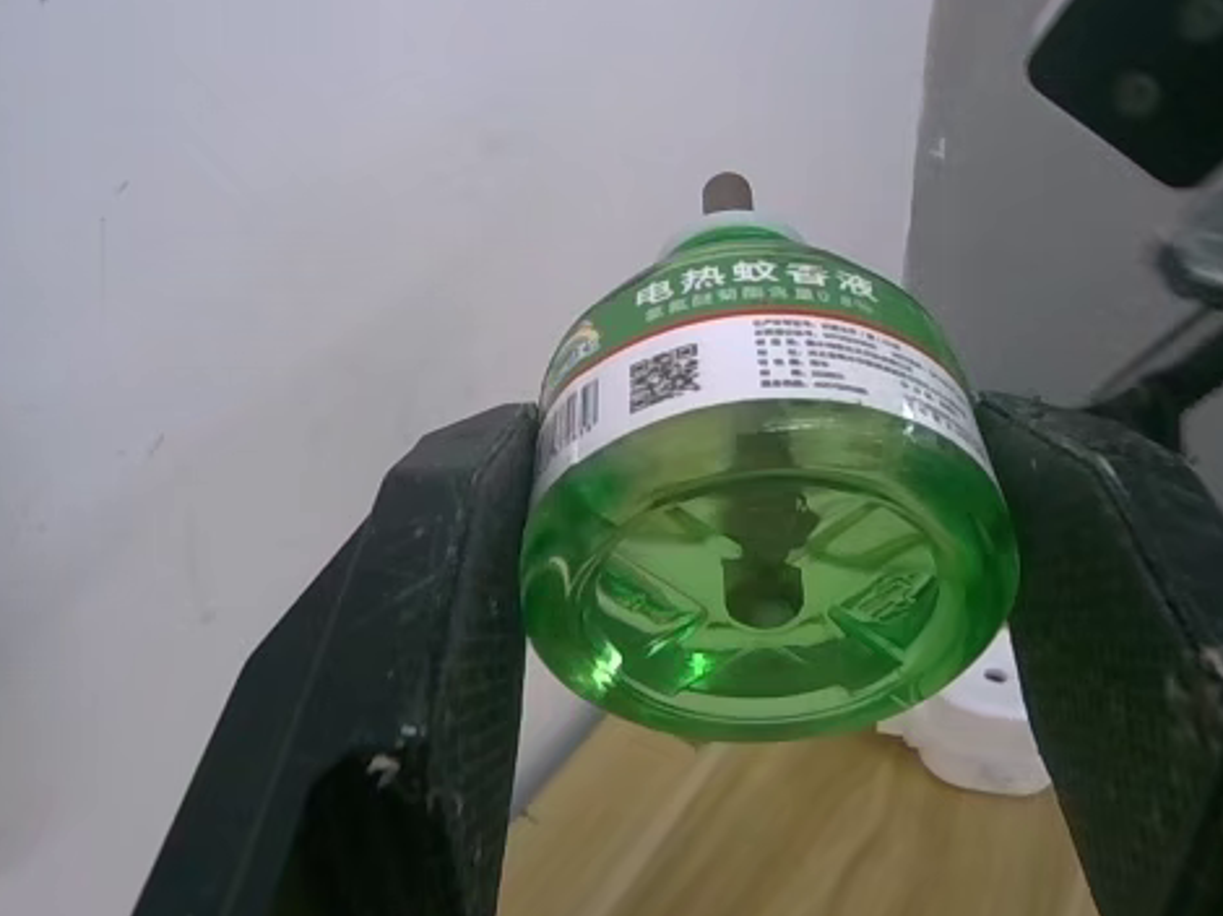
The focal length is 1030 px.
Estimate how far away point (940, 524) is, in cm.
8.2
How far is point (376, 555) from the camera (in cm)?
7.1
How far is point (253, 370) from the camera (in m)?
0.249
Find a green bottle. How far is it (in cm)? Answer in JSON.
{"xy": [768, 542], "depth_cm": 8.4}
